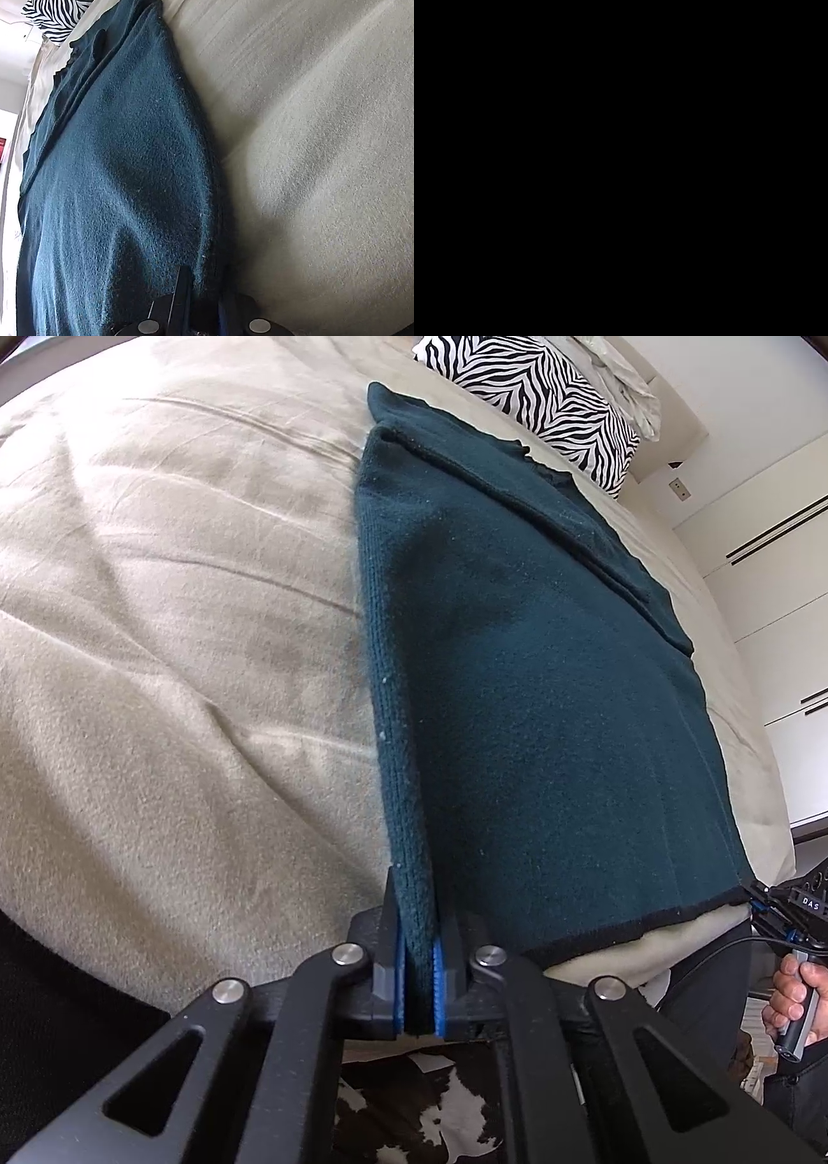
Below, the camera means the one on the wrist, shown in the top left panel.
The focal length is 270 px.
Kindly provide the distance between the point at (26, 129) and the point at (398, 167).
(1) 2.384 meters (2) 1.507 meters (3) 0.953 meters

(3)

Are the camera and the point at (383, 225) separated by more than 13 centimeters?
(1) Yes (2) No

(2)

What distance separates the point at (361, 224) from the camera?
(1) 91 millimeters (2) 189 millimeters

(1)

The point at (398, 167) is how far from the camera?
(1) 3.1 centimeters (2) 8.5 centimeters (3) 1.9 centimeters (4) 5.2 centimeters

(2)

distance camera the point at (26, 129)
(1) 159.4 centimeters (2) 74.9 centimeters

(2)

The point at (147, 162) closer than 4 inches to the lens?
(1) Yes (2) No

(2)

